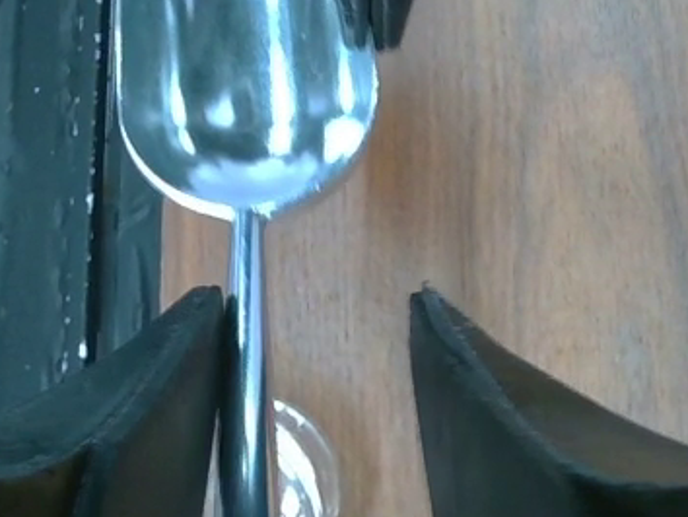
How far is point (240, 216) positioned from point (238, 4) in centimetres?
5.1

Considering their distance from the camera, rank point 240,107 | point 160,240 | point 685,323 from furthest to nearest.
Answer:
point 160,240 > point 685,323 > point 240,107

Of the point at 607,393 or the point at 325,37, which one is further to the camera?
the point at 607,393

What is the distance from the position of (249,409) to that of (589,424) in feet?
0.24

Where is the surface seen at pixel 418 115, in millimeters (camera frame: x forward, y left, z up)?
(318, -31, 60)

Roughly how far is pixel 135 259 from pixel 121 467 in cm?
27.2

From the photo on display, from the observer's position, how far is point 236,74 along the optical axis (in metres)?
0.17

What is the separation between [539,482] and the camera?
7.1 centimetres

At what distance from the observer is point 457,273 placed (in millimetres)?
313

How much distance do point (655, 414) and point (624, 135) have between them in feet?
0.36

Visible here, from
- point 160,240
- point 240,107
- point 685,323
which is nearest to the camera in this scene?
point 240,107

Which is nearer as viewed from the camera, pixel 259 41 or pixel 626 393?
pixel 259 41

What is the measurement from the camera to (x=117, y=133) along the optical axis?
1.122ft

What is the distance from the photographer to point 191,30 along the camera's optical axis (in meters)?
0.17

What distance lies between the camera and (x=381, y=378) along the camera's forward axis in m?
0.32

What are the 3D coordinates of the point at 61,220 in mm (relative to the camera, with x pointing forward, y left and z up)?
(340, 128, 17)

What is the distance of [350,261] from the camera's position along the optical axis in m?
0.32

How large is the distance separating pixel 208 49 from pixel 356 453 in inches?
7.74

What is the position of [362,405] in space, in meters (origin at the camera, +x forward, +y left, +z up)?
(0.317, -0.007, -0.059)

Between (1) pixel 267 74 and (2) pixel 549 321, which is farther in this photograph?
(2) pixel 549 321

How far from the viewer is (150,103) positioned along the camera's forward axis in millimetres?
167

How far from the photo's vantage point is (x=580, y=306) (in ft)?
1.00
